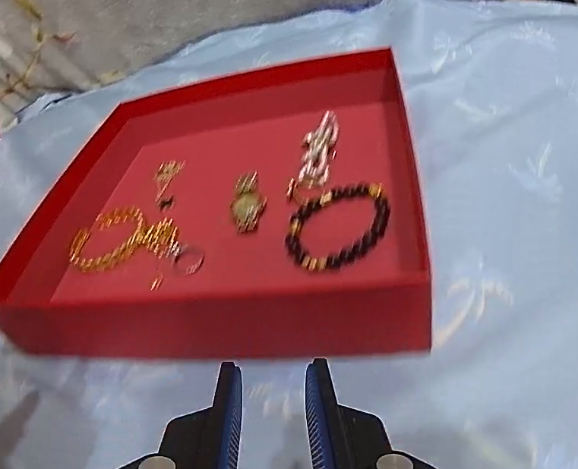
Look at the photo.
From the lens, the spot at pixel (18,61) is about 57.5 cm away.
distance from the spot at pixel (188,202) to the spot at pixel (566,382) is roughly 26.4 cm
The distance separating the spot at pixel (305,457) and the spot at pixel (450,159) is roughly 20.6 cm.
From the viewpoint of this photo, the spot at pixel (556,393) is 16.3 cm away.
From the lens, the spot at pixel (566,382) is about 16.5 cm away.
